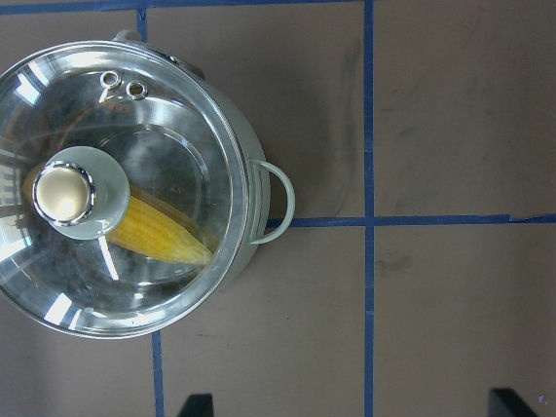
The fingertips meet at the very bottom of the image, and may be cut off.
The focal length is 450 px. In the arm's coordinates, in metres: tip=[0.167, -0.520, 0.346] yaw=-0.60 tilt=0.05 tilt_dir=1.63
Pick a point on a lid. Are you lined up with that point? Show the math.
Lid: pixel (124, 197)
Spot straight below the gripper: (335, 269)
Gap right in the image ≈ -0.154 m
Gap up in the image ≈ 0.079 m
Image right, in the arm's axes = (cos(yaw), sin(yaw)) = (cos(-0.60), sin(-0.60)) = (0.825, -0.565)
Image up, in the arm's axes = (-sin(yaw), cos(yaw)) = (0.565, 0.825)
Move = gap right * image right + gap up * image up = -0.154 * (0.825, -0.565) + 0.079 * (0.565, 0.825) = (-0.082, 0.152) m
Target = tip + move = (0.167, -0.520) + (-0.082, 0.152) = (0.085, -0.368) m
Distance to move = sqrt((-0.082)^2 + 0.152^2) = 0.173 m
Lined up (within 0.02 m)? 0.173 >= 0.02, so no
